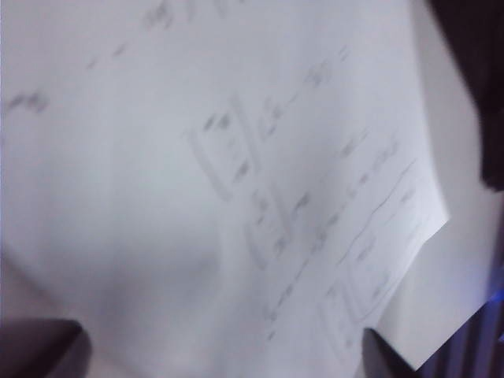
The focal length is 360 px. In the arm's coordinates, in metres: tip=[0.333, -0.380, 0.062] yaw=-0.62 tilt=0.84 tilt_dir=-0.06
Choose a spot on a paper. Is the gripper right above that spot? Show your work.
Paper: pixel (221, 193)
Going straight down, the gripper lands at: (168, 299)
Error right in the picture ≈ 0.019 m
Error up in the picture ≈ 0.034 m
Picture right, in the arm's axes = (cos(yaw), sin(yaw)) = (cos(-0.62), sin(-0.62)) = (0.814, -0.581)
Picture up, in the arm's axes = (-sin(yaw), cos(yaw)) = (0.581, 0.814)
Move = error right × picture right + error up × picture up = 0.019 × (0.814, -0.581) + 0.034 × (0.581, 0.814) = (0.035, 0.017) m
New position = tip + move = (0.333, -0.380) + (0.035, 0.017) = (0.368, -0.363) m
Length of the move = √(0.035² + 0.017²) = 0.039 m
Lined up (within 0.02 m)? 0.039 ≥ 0.02, so no
